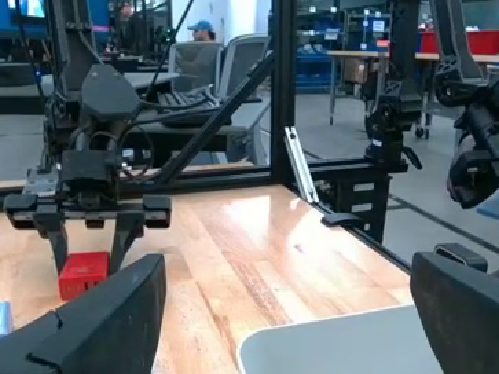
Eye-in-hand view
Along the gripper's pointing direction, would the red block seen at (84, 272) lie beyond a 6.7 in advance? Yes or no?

Yes.

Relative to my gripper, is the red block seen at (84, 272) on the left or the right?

Left.

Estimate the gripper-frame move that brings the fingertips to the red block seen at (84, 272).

Left: 7.0 in, down: 7.1 in, forward: 12.0 in.

